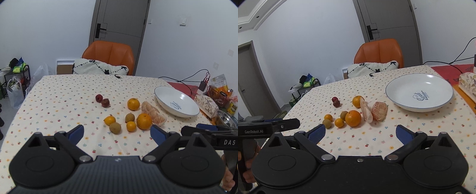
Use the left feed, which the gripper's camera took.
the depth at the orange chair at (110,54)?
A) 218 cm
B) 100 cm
B) 100 cm
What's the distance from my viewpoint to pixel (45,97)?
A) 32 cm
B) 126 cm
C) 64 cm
A) 32 cm
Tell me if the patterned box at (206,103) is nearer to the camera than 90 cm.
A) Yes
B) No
A) Yes
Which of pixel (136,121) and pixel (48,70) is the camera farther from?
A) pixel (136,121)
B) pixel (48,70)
B) pixel (48,70)
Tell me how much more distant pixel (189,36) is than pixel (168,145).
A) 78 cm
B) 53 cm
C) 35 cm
A) 78 cm
